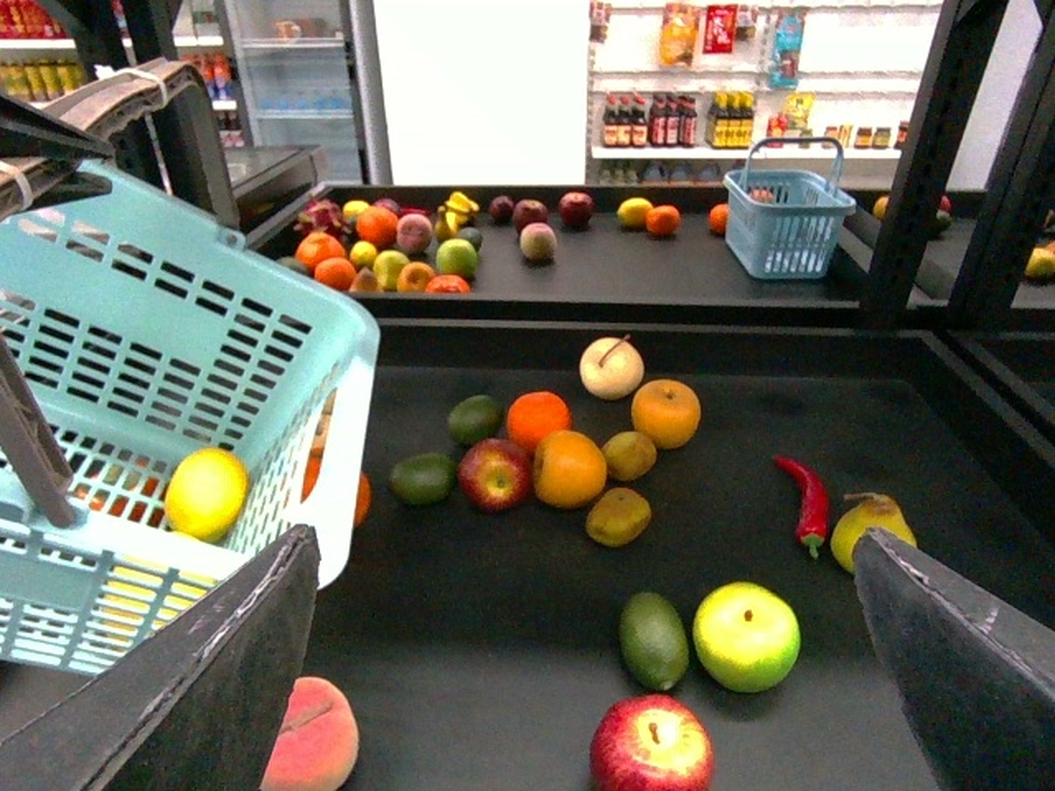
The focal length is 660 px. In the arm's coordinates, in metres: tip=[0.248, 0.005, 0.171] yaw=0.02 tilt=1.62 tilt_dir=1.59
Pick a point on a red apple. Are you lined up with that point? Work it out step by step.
Red apple: pixel (653, 745)
Spot straight below the gripper: below the picture
Gap right in the picture ≈ 0.063 m
Gap up in the picture ≈ 0.195 m
Picture right, in the arm's axes = (cos(yaw), sin(yaw)) = (cos(0.02), sin(0.02)) = (1.000, 0.020)
Picture up, in the arm's axes = (-sin(yaw), cos(yaw)) = (-0.020, 1.000)
Move = gap right × picture right + gap up × picture up = 0.063 × (1.000, 0.020) + 0.195 × (-0.020, 1.000) = (0.059, 0.196) m
New position = tip + move = (0.248, 0.005) + (0.059, 0.196) = (0.307, 0.201) m
Length of the move = √(0.059² + 0.196²) = 0.205 m
Lined up (within 0.02 m)? 0.205 ≥ 0.02, so no
